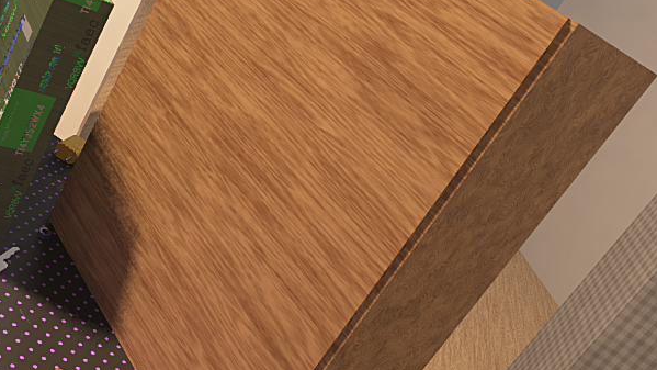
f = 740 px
Operator: How far is the spot at (441, 309) from me, looking through this camera, in centimetres? No need to be exact.
Robot: 64 cm
Operator: How far is the charger at (69, 148) from me, looking through this camera, in centimetres? No need to be exact.
Robot: 97 cm
Operator: How far is the spot at (147, 348) from me, looking through this camera, in centimetres? No need to be exact.
Robot: 71 cm
Operator: How far is the spot at (195, 267) from me, looking through this camera, in centimetres? No need to be exact.
Robot: 68 cm
Operator: How far is the spot at (463, 244) from me, looking through this camera, in centimetres? No need to be exact.
Robot: 59 cm
Operator: How far is the spot at (26, 146) from me, looking through this camera, in centimetres? No need to be exact.
Robot: 70 cm
Operator: What depth would a depth sensor at the camera report for the spot at (202, 100), in centimetres? No need to be exact.
Robot: 69 cm
Operator: So how far away from us is the spot at (218, 99) in this picture, in centimetres? No need to be exact.
Robot: 68 cm
